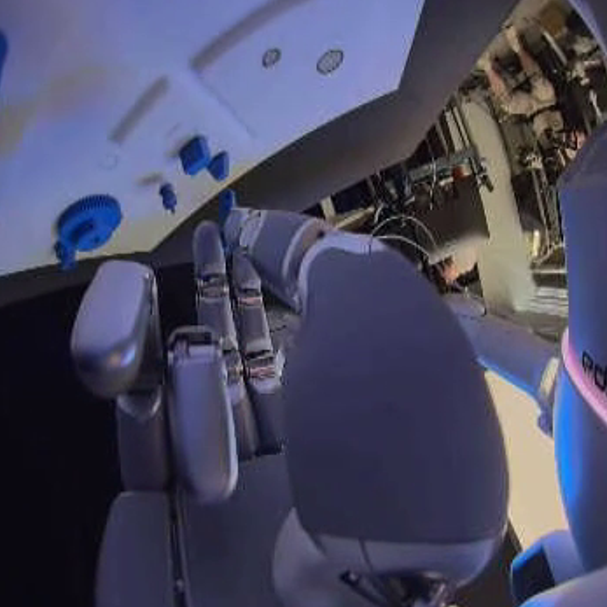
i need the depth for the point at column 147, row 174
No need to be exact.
Approx. 16 cm
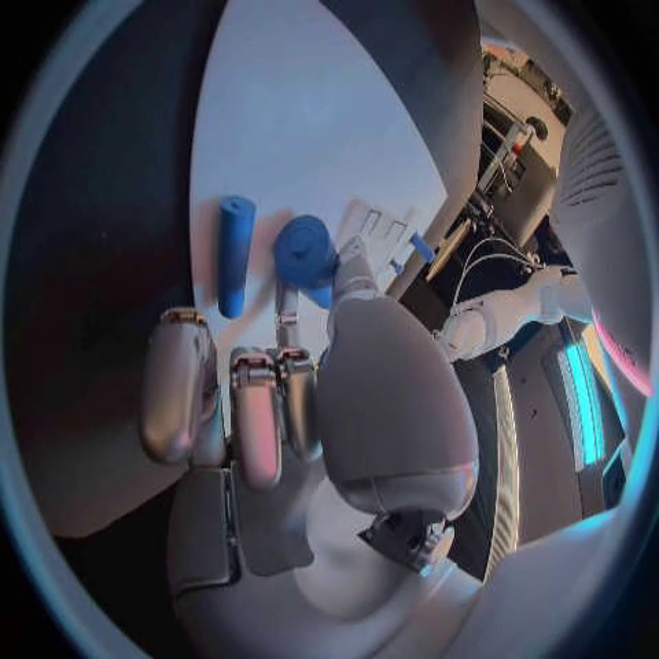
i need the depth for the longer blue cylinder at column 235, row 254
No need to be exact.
Approx. 7 cm
